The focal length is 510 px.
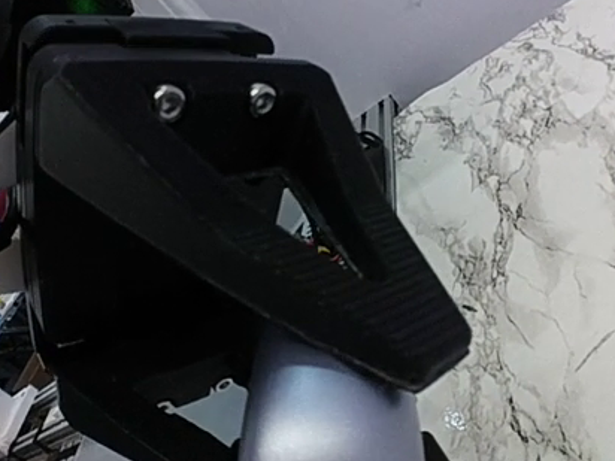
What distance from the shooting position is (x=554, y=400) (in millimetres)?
226

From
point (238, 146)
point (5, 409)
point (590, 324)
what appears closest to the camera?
point (238, 146)

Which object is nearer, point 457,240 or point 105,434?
point 105,434

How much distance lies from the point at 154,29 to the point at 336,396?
9.0 cm

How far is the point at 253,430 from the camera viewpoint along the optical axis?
0.245 feet

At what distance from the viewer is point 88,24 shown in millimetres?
97

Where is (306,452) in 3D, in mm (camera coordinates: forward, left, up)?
(65, 0, -30)

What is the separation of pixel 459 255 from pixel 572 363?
0.445 feet

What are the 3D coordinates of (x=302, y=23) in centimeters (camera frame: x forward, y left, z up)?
(61.4, 0.8, 26.1)

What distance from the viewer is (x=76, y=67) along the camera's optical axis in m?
0.079

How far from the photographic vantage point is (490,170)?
1.293ft

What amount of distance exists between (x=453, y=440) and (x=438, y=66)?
0.501m

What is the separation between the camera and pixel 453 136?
473 millimetres

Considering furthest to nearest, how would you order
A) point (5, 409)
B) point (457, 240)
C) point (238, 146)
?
point (5, 409), point (457, 240), point (238, 146)

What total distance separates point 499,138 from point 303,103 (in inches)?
13.92

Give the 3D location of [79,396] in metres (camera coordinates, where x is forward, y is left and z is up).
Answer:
(0.113, 0.055, -0.040)

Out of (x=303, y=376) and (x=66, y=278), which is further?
(x=66, y=278)

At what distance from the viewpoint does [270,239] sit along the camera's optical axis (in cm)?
7.5

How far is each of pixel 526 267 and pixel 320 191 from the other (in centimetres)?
24.3

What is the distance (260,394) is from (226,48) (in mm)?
82

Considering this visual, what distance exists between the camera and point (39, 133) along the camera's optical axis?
8.5cm

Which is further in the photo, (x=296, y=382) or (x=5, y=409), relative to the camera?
(x=5, y=409)

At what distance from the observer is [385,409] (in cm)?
7.2
